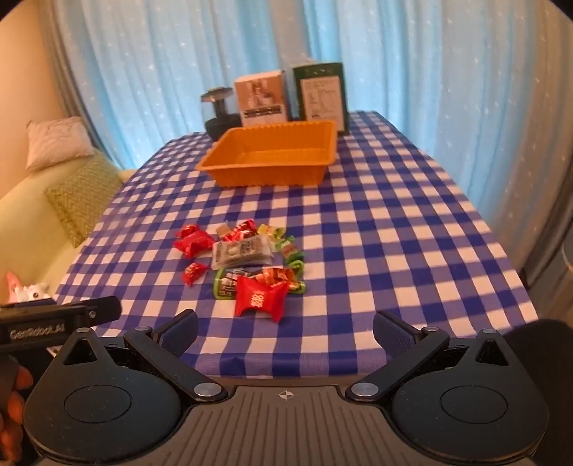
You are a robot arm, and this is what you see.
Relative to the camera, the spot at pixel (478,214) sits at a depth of 36 centimeters.
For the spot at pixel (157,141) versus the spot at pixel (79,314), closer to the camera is the spot at pixel (79,314).
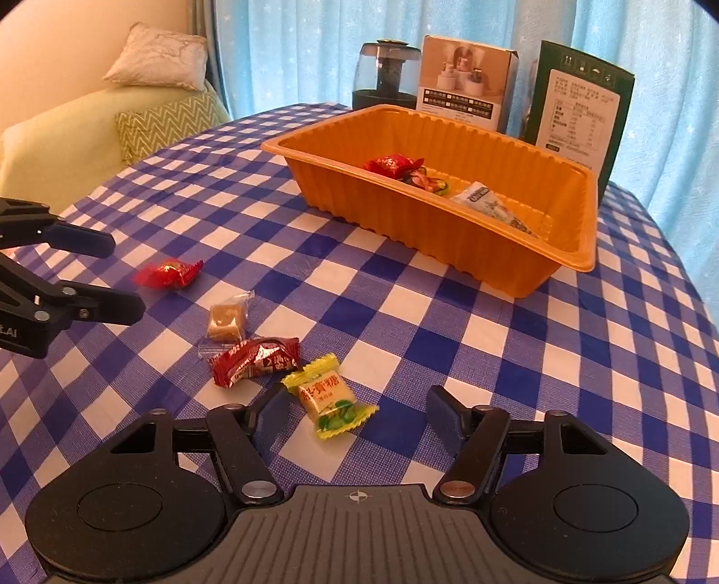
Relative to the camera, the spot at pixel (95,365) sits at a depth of 16 centimeters.
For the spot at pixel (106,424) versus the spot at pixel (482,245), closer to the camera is the spot at pixel (106,424).
